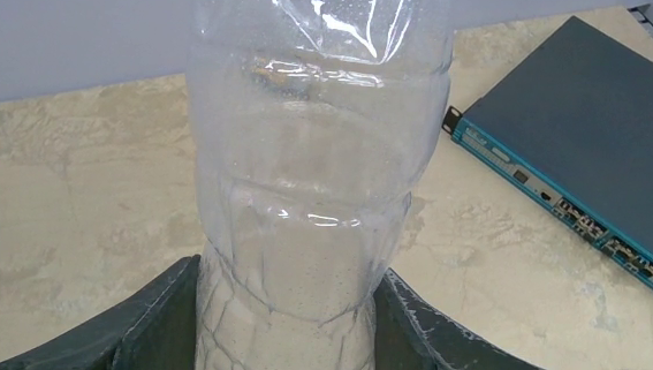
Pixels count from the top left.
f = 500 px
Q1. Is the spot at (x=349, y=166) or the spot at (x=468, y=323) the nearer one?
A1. the spot at (x=349, y=166)

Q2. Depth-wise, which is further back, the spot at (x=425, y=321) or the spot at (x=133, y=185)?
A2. the spot at (x=133, y=185)

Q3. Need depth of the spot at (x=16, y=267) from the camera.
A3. approx. 0.499 m

